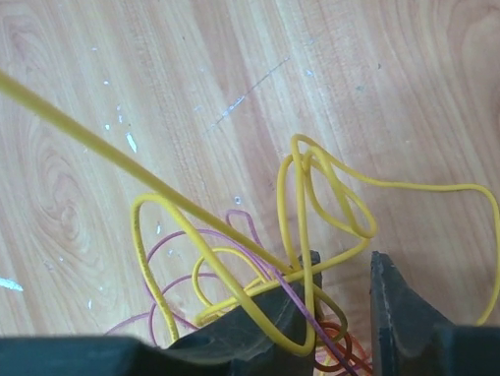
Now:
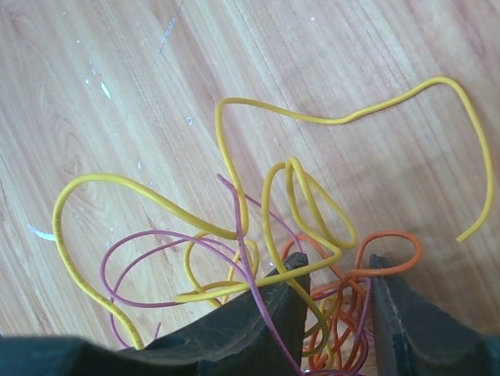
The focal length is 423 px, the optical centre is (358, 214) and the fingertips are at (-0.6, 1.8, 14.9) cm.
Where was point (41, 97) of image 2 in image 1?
[33, 127]
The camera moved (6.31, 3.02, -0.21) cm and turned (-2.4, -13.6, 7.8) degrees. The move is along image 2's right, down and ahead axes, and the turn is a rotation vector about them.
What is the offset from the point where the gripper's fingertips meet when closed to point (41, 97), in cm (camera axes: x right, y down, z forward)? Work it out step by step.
Same point in image 1: (33, 127)
Lens distortion: small
Without the rotation = (33, 127) rotated by (2.4, 13.6, -7.8) degrees = (160, 154)
Parallax in x = 160 − 41 = 119 px
Pixels from centre = 160 − 358 = -198 px
Depth = (focal length × move right − pixels from centre × move ahead) ÷ parallax = (423 × 6.31 − (-198) × (-0.21)) ÷ 119 = (2669.13 − 41.58) ÷ 119 = 2627.55 ÷ 119 = 22.1 cm
Right of the camera ≈ -16.8 cm
Down from the camera ≈ -6.1 cm
From the fingertips = (right, down, depth) − fingertips = (-16.8, -6.1, 22.1) − (-0.6, 1.8, 14.9) = (-16.2, -7.9, 7.2) cm
Would the fingertips close on that exact spot? no
